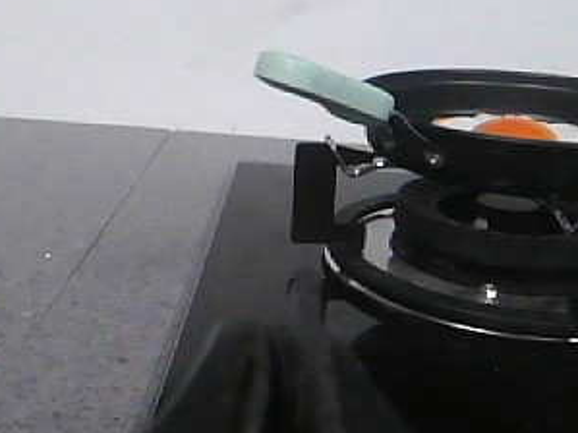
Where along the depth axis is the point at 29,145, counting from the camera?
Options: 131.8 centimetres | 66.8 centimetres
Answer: 66.8 centimetres
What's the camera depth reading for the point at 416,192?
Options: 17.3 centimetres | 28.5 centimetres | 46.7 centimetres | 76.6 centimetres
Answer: 46.7 centimetres
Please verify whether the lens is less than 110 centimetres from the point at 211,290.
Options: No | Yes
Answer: Yes
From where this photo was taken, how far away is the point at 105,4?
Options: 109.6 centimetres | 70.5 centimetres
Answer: 70.5 centimetres
